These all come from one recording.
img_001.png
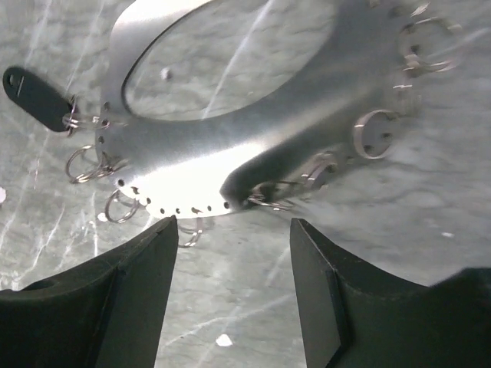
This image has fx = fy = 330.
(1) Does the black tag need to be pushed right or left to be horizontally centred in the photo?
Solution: right
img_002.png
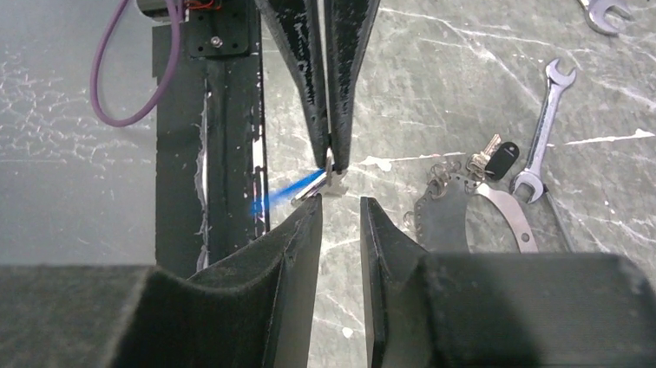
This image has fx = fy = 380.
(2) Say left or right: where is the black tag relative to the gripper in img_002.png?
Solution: right
